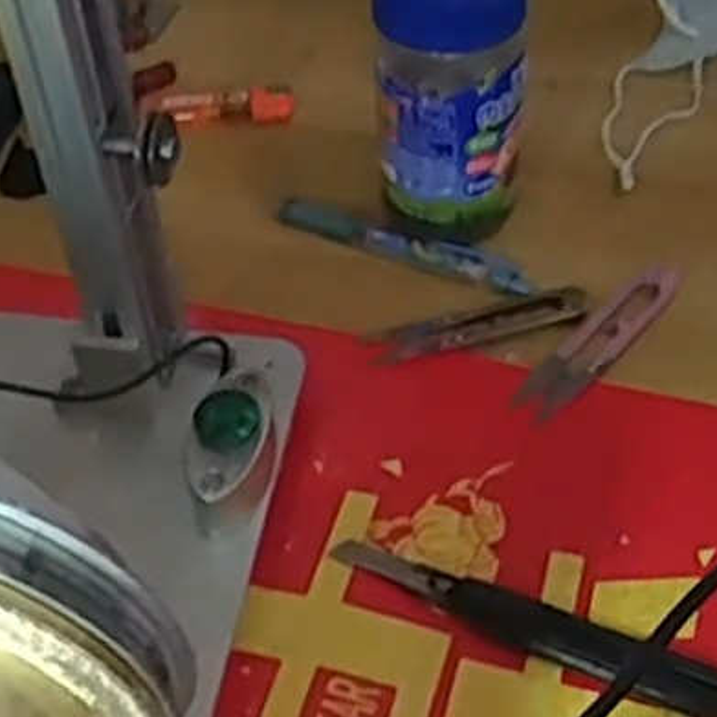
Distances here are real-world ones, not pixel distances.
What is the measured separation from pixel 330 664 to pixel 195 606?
0.166 feet

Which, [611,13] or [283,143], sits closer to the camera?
[283,143]

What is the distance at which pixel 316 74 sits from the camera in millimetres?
663

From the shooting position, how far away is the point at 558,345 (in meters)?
0.517

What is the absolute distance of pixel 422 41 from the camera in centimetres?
48.2

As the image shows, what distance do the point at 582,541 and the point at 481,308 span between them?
0.121 metres

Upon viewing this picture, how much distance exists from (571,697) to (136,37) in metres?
0.439

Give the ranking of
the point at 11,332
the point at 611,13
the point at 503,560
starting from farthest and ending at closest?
the point at 611,13 → the point at 11,332 → the point at 503,560

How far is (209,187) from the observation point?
612mm

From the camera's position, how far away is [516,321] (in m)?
0.527

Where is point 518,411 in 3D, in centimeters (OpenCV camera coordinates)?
(6.5, 2.1, 50.0)

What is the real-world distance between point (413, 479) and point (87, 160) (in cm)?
17.8

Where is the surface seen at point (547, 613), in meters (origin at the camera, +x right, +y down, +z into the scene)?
(0.066, 0.088, 0.433)

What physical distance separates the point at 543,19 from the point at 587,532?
0.342 m

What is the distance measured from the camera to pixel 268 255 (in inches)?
23.12

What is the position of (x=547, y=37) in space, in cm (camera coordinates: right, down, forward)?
(10.7, -18.2, 67.2)

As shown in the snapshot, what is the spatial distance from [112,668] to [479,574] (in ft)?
0.754

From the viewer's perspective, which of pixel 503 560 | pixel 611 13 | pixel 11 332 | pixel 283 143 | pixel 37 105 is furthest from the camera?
pixel 611 13

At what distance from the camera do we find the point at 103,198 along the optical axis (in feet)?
1.321

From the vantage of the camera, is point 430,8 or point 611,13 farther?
point 611,13

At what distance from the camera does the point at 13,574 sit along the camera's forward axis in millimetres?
234

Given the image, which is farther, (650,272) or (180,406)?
(650,272)

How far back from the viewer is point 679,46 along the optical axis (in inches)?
25.96
